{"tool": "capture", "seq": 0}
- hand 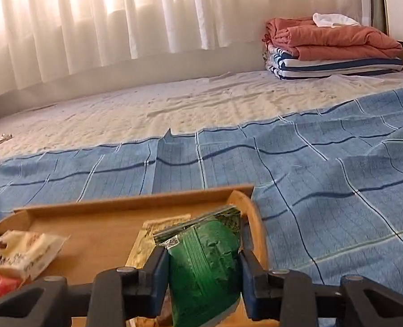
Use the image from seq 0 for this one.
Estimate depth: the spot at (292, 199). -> 16.7 inches
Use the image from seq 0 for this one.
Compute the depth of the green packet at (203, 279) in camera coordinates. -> 4.9 inches
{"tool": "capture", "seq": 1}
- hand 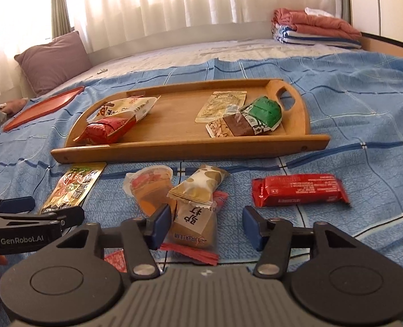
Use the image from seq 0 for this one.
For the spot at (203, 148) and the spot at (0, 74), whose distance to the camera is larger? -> the spot at (0, 74)
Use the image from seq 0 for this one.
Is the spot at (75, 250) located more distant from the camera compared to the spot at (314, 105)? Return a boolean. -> false
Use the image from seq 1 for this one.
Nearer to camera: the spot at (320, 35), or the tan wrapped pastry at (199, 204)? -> the tan wrapped pastry at (199, 204)
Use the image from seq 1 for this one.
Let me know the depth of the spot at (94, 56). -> 58.3 inches
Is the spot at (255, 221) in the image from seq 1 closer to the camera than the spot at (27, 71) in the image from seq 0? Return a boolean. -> true
